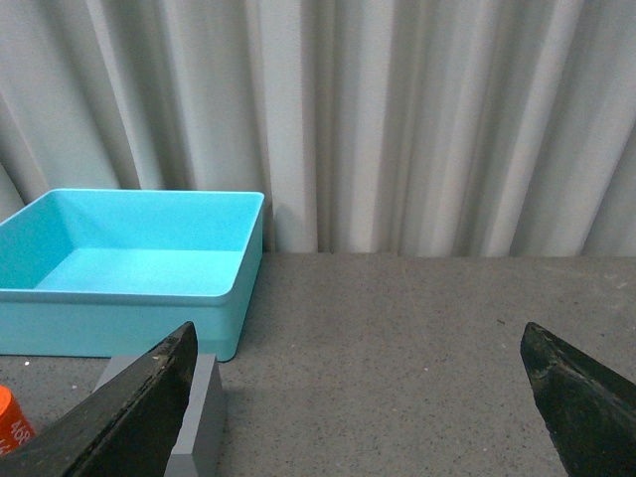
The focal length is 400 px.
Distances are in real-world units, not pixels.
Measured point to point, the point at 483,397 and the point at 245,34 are 50.5 cm apart.
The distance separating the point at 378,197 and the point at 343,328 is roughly 21.0 cm.
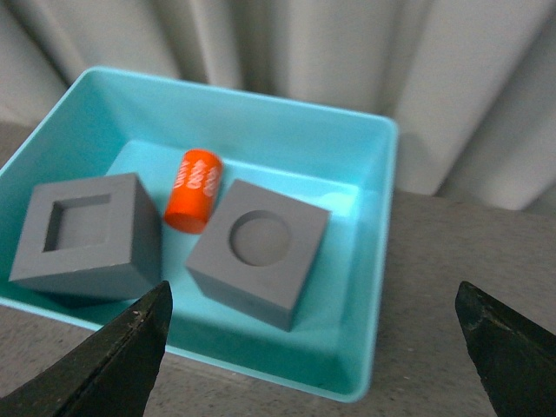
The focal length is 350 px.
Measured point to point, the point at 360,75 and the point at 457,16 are 9.2 cm apart.
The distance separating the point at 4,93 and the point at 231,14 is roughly 28.0 cm.
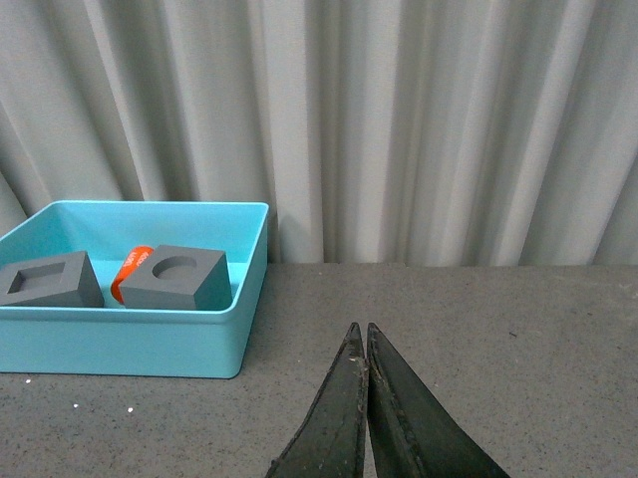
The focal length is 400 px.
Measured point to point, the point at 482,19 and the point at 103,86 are 48.5 cm apart.
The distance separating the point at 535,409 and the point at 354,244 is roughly 32.9 cm.
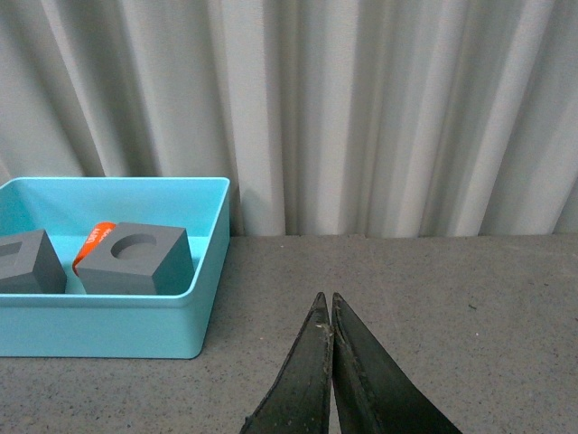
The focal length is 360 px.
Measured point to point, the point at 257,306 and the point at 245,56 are 30.3 cm apart.
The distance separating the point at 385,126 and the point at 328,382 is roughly 49.3 cm.
